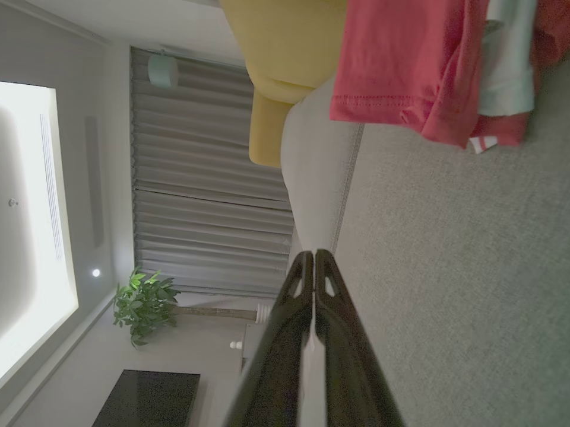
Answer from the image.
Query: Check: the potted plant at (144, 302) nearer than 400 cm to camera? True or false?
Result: true
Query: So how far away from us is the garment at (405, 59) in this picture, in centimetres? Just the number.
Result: 17
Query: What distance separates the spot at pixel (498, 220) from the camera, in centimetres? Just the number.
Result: 14
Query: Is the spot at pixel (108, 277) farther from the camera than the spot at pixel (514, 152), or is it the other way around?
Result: spot at pixel (108, 277)
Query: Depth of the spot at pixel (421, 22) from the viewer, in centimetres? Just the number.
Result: 16
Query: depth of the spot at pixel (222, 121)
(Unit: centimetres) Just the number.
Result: 359
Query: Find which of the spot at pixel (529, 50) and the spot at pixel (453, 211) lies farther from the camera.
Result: spot at pixel (453, 211)
